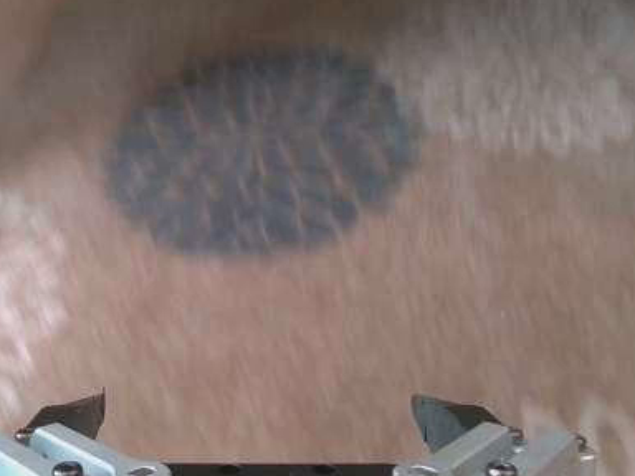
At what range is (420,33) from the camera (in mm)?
854

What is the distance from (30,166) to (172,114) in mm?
183

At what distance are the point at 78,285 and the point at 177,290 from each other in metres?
0.104

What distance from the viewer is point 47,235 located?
0.666 meters

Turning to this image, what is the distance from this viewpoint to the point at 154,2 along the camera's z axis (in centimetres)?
97.3

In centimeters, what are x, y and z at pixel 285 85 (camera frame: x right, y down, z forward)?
(-4.1, -18.8, 80.4)

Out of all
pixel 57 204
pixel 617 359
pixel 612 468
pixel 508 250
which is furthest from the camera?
pixel 57 204

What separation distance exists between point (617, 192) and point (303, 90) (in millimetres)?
357

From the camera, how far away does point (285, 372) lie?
0.542m

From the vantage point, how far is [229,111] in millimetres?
779

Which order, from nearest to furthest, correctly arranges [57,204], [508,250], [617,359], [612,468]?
1. [612,468]
2. [617,359]
3. [508,250]
4. [57,204]

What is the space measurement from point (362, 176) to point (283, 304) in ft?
0.584

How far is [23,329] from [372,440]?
33.9cm

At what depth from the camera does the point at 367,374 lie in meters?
0.538

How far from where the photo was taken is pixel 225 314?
582mm

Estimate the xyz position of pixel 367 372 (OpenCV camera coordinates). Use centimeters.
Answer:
(4.0, 11.0, 54.0)

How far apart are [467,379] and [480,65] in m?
0.420

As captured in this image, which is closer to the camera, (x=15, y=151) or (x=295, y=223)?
(x=295, y=223)

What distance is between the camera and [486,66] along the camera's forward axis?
797 millimetres

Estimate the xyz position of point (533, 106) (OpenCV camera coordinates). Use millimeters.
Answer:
(230, -142, 745)

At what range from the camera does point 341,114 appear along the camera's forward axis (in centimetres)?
75.7

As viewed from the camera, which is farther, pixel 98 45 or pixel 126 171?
pixel 98 45

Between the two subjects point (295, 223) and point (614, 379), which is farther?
point (295, 223)
